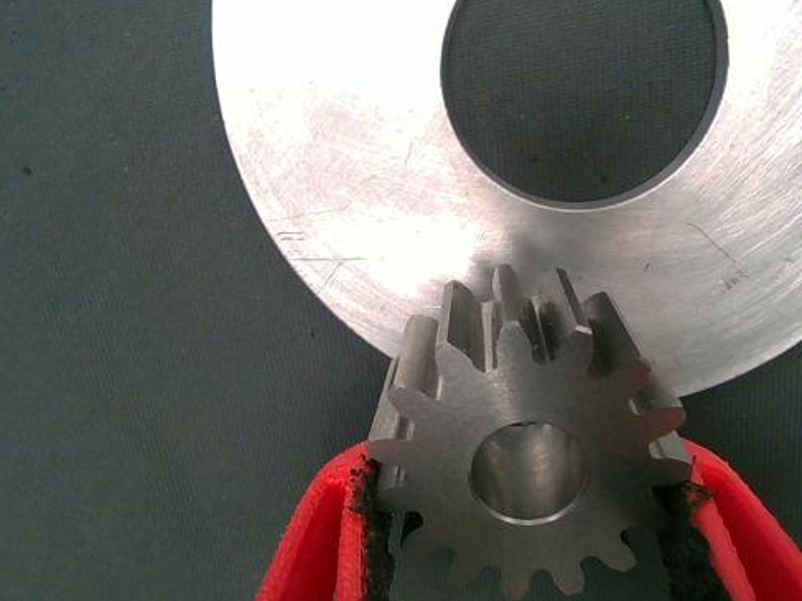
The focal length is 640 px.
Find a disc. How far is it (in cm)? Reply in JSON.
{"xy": [343, 149], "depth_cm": 12.3}
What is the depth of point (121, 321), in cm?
14.3
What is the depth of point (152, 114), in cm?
12.6
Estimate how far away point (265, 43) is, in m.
0.117
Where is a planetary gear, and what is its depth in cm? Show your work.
Pixel: (527, 450)
Opposite edges: (410, 511), (642, 357)
Size in the image = sqrt((642 - 410)**2 + (511 - 357)**2) = 278 px
Physical size ~ 3.6 cm
Depth = focal length * physical size / size in the image = 640 * 3.6 / 278 = 8.3 cm
